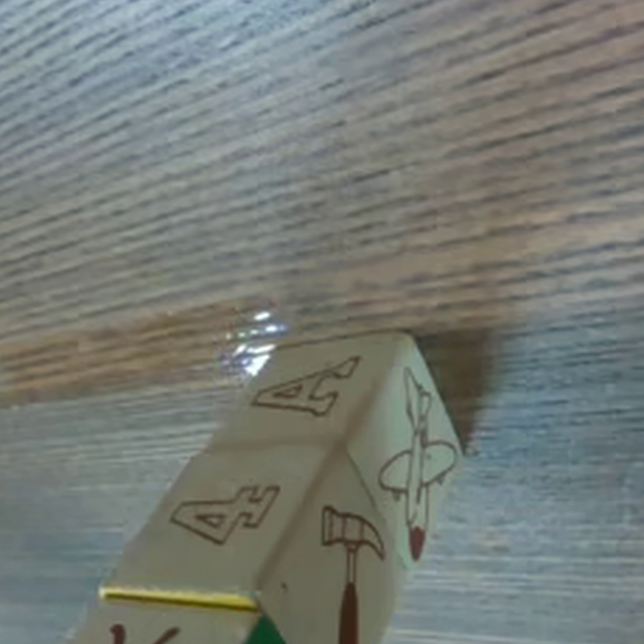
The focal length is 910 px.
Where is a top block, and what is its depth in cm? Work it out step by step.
Position in the image: (343, 390)
Edge pixels: (267, 367), (453, 476)
Span in the image = sqrt((453 - 267)^2 + (476 - 367)^2) = 216 px
True span: about 3.8 cm
Depth = focal length * true span / span in the image = 910 * 3.8 / 216 = 16.0 cm
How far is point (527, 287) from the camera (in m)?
0.139
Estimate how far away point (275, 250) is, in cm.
15.6
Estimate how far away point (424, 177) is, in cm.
13.5
